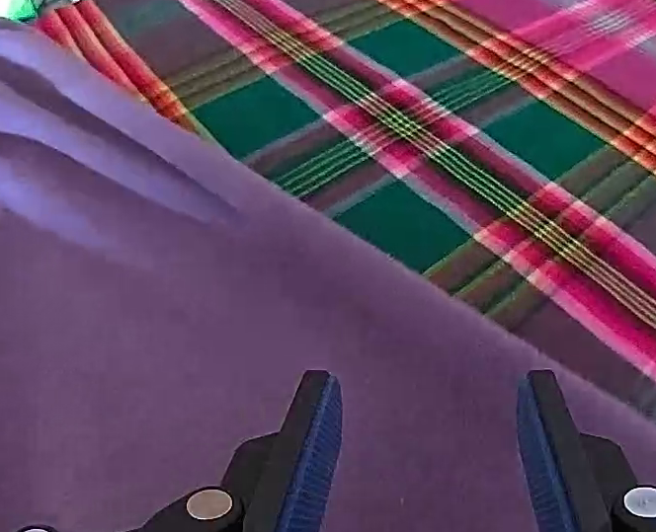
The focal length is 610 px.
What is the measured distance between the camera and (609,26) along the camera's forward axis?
250mm

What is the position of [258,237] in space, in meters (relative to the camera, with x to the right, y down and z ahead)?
(-0.020, -0.008, 0.169)

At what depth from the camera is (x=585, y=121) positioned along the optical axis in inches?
8.14

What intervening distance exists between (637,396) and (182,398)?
115 mm

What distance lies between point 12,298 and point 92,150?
0.184 ft

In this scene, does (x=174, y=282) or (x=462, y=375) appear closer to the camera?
(x=462, y=375)

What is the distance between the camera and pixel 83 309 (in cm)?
16.1

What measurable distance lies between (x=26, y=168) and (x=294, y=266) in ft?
0.342

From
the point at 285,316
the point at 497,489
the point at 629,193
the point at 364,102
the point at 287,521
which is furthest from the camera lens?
the point at 364,102

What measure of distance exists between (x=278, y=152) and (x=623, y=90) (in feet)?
0.460

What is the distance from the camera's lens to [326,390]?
0.353 feet

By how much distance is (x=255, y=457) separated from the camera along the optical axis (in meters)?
0.092

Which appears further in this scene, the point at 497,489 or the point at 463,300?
the point at 463,300

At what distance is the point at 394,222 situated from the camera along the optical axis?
0.592 ft

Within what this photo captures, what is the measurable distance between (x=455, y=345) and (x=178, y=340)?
0.071 m

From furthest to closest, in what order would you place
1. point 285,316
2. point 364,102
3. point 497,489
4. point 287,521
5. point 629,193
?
point 364,102, point 629,193, point 285,316, point 497,489, point 287,521

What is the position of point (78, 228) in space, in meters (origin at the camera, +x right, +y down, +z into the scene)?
(-0.077, -0.010, 0.176)

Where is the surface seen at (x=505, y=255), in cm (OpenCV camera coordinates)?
(5.1, -0.3, 17.1)

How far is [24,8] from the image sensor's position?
0.516 meters

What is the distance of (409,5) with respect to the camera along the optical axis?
0.262m

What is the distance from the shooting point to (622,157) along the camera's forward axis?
19.4cm

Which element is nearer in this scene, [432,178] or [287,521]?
[287,521]

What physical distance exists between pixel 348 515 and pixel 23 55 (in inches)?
8.57
